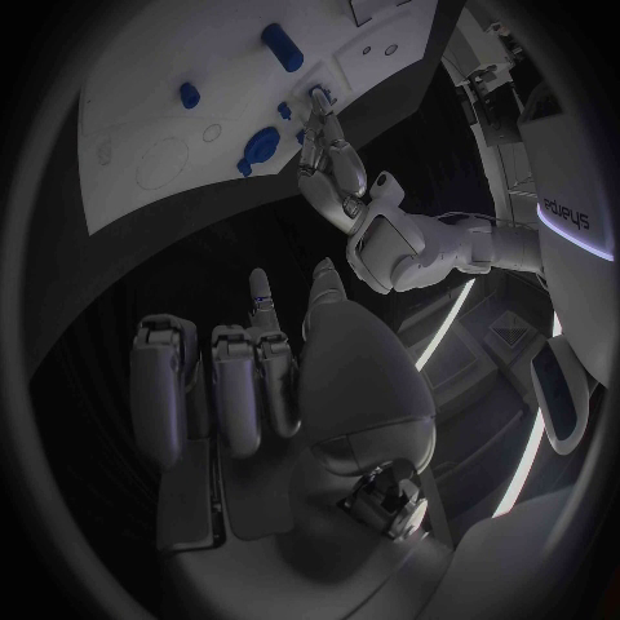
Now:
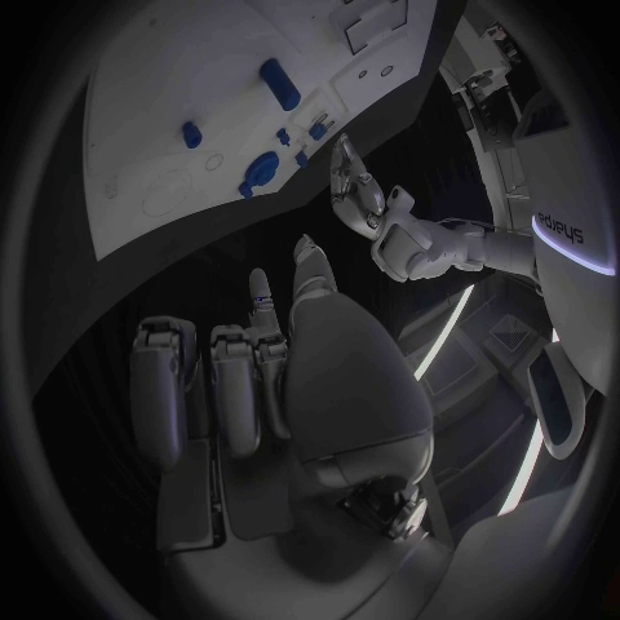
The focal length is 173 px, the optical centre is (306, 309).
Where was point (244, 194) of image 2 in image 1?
[243, 172]
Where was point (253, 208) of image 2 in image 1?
[252, 191]
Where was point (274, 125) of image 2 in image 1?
[275, 98]
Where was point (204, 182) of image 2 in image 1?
[201, 155]
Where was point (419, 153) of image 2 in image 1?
[421, 143]
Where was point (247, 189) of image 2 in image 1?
[246, 166]
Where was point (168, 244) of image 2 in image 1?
[163, 223]
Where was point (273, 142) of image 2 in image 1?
[273, 116]
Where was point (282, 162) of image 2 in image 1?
[282, 139]
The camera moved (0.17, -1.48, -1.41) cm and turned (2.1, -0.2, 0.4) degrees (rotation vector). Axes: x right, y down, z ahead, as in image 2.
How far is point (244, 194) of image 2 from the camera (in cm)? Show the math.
Same point in image 1: (243, 172)
Lens distortion: too large to triangulate
Depth: about 25.9 cm
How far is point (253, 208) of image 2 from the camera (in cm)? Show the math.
Same point in image 1: (252, 191)
Lens distortion: too large to triangulate
Depth: about 40.9 cm
